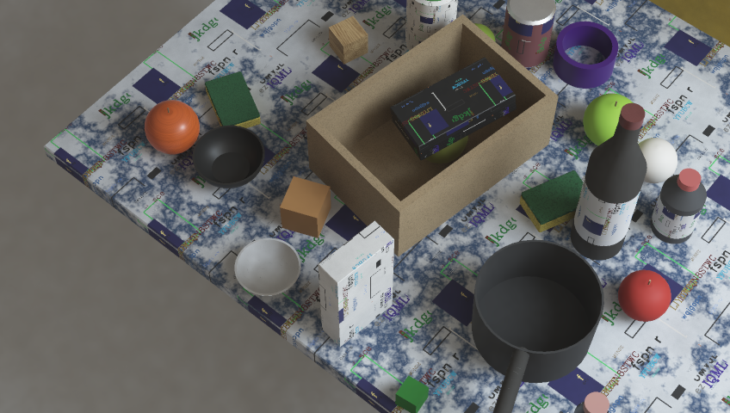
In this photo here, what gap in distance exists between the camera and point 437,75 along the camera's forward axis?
198.3 centimetres

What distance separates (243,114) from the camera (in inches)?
76.94

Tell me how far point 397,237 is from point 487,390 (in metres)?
0.24

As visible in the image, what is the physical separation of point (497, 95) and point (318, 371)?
92.5 cm

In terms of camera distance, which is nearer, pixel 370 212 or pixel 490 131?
pixel 370 212

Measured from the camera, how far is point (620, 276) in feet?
6.01

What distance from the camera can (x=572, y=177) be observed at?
1888mm

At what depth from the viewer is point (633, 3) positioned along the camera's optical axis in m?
2.10

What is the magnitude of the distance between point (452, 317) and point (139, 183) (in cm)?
50.3

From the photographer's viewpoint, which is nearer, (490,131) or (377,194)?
(377,194)

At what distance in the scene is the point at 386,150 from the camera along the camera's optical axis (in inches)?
76.57

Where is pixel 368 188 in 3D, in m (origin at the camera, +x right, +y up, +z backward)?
(0.004, 0.024, -1.791)

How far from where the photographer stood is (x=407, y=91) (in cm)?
195.2

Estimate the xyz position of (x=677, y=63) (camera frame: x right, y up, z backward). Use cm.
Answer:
(48.9, 22.4, -203.5)

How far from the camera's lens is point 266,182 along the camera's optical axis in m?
1.92

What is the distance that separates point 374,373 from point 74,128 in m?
0.61

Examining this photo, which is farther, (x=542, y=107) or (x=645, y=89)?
(x=645, y=89)

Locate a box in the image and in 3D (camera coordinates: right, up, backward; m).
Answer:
(356,283), at (-0.010, -0.099, -1.666)
